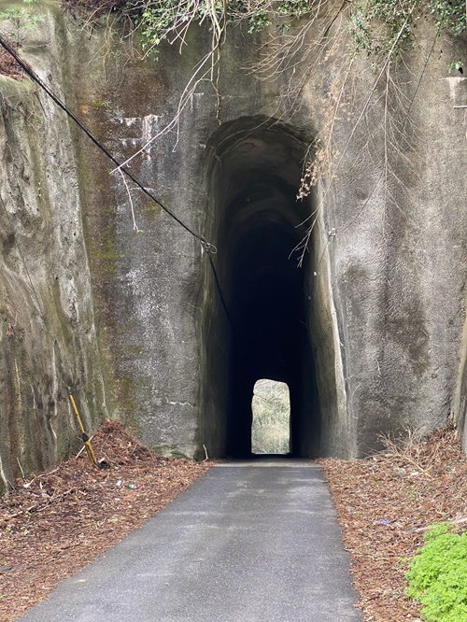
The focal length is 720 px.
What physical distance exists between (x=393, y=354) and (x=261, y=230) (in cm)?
763

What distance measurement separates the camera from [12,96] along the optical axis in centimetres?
981

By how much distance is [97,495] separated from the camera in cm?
838

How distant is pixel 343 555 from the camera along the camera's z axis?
5.93 m

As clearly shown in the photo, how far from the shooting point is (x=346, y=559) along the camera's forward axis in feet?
19.0

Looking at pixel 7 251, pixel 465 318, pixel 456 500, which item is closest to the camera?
pixel 456 500

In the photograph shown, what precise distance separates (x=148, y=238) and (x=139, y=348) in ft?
5.80

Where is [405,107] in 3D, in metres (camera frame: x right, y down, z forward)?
(2.65, -3.12, 11.05)

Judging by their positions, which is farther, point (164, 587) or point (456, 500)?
point (456, 500)

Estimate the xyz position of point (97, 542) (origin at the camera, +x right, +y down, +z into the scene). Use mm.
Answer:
(-1242, 2113, 6574)

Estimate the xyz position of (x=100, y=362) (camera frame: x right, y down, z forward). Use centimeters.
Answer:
(-211, 82, 1141)

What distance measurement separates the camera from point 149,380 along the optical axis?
447 inches

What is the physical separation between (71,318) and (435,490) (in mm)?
5913

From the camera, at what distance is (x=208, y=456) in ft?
43.0

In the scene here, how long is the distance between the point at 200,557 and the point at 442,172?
742 cm

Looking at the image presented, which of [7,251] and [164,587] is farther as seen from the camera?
[7,251]

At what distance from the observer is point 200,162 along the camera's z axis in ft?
38.2

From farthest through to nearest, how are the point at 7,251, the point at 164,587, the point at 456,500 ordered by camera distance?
the point at 7,251 → the point at 456,500 → the point at 164,587

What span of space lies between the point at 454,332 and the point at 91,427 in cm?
560

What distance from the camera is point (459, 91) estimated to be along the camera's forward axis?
36.3 feet

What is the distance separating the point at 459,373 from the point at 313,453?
313 inches

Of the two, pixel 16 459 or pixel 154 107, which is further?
pixel 154 107

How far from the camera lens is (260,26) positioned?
11.4m
